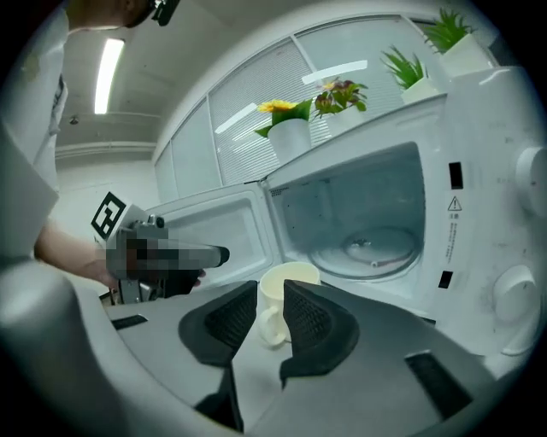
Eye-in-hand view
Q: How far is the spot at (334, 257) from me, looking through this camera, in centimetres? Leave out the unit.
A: 25.5
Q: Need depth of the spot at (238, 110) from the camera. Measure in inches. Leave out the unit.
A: 38.6
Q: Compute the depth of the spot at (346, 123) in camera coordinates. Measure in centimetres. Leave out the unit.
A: 18.1
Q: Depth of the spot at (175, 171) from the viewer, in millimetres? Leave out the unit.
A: 1712
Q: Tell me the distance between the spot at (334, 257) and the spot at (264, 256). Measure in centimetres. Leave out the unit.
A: 16.8
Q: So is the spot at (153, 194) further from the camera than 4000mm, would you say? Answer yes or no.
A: No.
